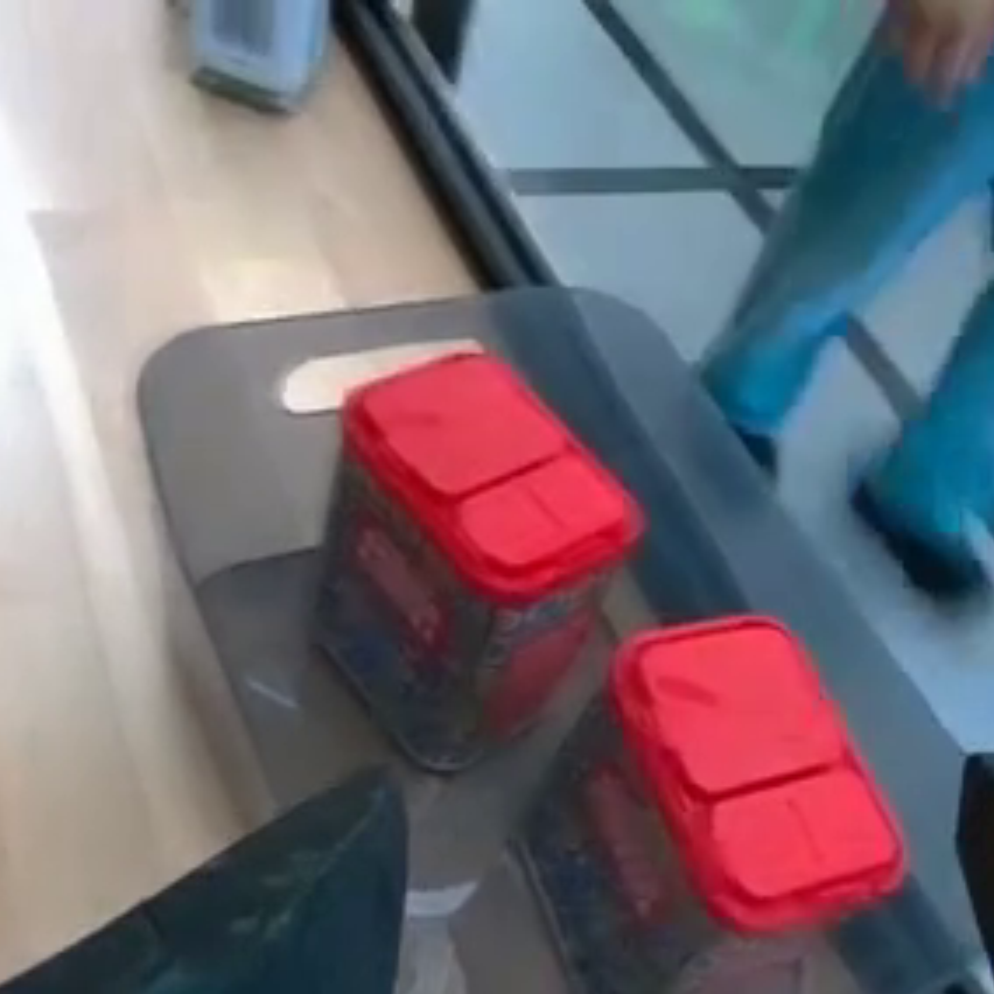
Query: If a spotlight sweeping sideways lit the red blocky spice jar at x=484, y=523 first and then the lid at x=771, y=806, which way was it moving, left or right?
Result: right
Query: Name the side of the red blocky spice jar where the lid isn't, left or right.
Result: left
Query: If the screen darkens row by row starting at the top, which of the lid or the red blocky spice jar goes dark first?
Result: the red blocky spice jar
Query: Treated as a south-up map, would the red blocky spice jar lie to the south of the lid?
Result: yes
